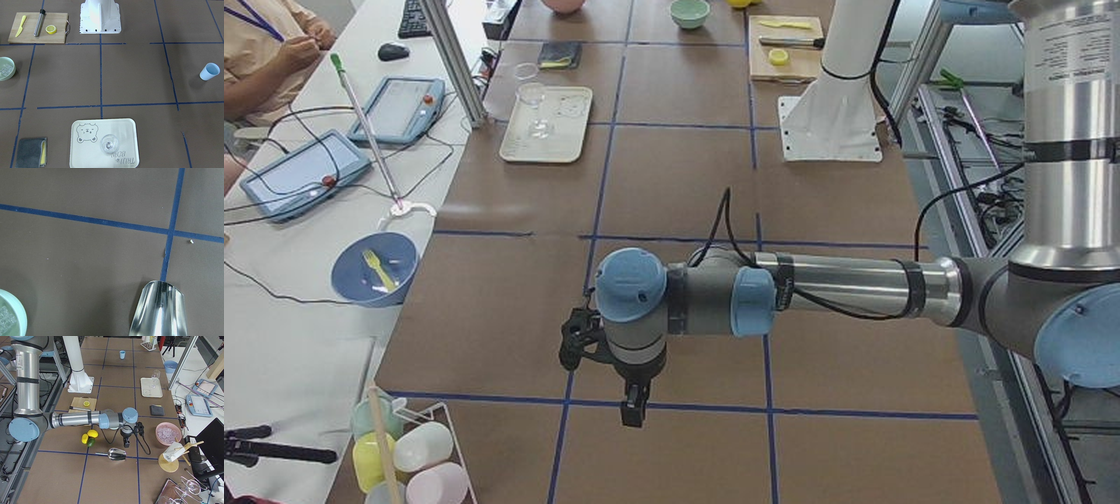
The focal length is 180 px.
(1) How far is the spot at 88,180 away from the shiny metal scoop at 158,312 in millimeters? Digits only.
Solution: 263
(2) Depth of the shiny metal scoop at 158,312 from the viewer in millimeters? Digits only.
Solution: 297
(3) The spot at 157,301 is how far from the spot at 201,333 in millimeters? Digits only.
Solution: 104
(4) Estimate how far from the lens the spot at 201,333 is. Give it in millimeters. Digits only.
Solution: 314
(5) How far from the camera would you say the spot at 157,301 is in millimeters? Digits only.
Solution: 301
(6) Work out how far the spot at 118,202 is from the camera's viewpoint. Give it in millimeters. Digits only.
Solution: 318
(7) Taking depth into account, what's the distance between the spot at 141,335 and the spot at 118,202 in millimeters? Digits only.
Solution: 233
